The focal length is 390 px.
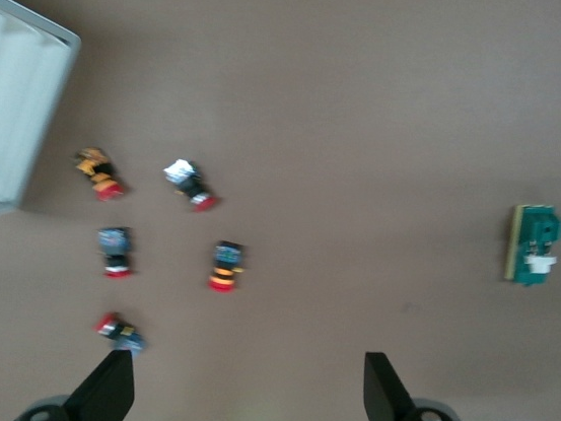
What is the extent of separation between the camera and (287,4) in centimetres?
56.7

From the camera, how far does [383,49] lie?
578 millimetres

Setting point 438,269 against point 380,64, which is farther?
point 438,269

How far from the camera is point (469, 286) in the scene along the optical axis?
641 millimetres

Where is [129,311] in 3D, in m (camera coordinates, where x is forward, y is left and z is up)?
(0.643, 0.252, -0.169)

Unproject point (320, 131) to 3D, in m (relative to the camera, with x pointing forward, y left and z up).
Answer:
(0.597, -0.059, 0.118)

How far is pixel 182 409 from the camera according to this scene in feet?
2.211

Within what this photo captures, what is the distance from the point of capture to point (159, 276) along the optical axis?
24.91 inches

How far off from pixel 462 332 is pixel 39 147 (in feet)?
2.433

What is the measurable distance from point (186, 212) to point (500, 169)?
19.33 inches

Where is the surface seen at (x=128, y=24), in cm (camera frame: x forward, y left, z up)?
(56.8, 21.9, 26.7)

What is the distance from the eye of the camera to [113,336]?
24.45 inches

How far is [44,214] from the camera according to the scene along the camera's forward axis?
2.013ft

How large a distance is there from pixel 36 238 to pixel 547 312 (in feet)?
2.780

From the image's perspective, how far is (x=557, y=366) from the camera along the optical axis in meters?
0.666

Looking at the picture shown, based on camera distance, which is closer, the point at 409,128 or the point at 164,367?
the point at 409,128

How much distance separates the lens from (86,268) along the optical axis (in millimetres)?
629

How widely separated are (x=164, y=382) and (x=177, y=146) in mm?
405

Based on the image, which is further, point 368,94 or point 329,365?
point 329,365

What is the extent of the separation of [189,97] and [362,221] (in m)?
0.324

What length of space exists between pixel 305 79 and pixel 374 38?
114mm
